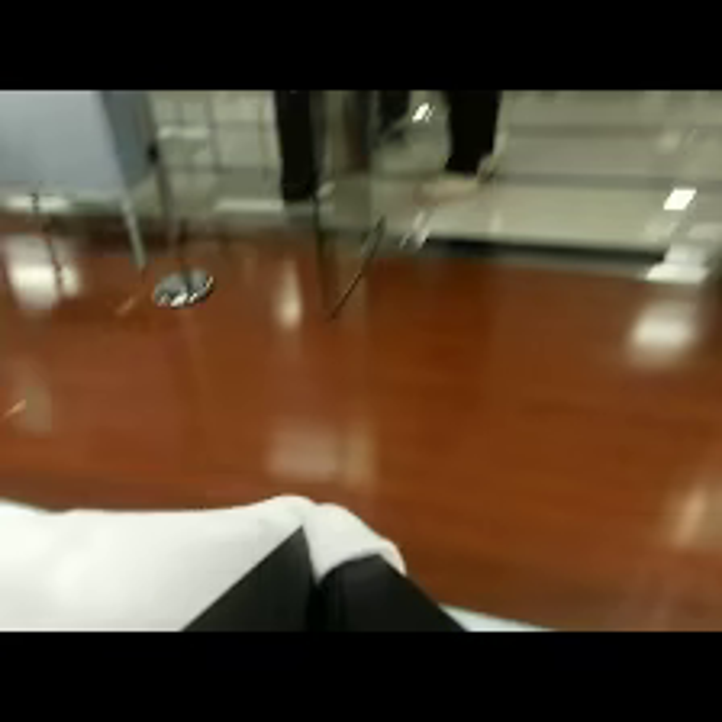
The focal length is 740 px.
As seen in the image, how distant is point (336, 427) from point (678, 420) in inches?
36.68

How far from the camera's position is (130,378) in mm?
2432

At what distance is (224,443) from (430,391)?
638mm

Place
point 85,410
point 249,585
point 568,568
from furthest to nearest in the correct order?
point 85,410 > point 568,568 > point 249,585

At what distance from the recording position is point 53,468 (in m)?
2.087

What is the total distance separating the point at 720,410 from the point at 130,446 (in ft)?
5.413

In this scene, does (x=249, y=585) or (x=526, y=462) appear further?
(x=526, y=462)

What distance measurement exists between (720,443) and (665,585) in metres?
0.545

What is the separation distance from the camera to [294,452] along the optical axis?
6.762ft

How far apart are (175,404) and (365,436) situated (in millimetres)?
619

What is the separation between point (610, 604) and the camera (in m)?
1.542

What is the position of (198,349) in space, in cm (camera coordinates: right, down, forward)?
(-39.7, -17.7, 254.2)

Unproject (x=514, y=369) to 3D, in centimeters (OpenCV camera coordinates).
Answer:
(62.1, -9.9, 228.6)

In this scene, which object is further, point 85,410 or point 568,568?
point 85,410

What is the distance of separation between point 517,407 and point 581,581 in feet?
2.118

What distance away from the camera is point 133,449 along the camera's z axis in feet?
6.985

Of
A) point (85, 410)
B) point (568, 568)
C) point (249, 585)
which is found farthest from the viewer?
point (85, 410)

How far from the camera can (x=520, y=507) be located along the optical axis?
1796 millimetres

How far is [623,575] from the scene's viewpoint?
5.242ft

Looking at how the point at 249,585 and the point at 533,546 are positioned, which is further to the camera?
the point at 533,546

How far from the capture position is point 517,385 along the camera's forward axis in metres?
2.215

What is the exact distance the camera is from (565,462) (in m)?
1.913

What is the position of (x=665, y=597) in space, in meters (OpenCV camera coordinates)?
(0.734, 0.411, 1.547)
